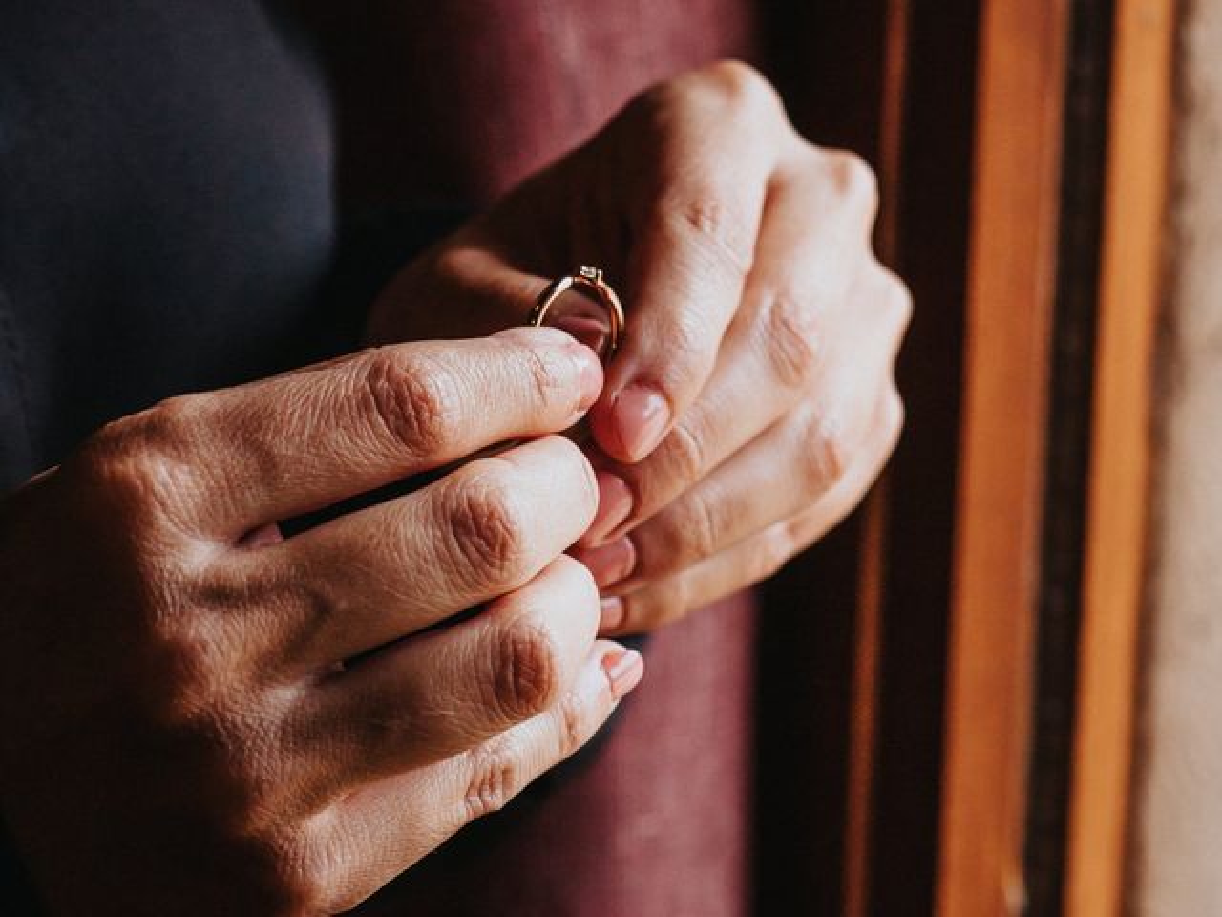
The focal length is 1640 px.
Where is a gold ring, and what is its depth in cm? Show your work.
Position in the image: (600, 297)
Endpoints: (547, 287), (623, 319)
Size in the image = √((623 - 547)² + (319 - 287)²) = 82 px
True size ≈ 1.6 cm
Distance from the camera = focal length × true size / size in the image = 1640 × 1.6 / 82 = 32.0 cm
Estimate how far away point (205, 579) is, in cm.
27.8
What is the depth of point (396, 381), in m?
0.28
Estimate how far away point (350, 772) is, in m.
0.28
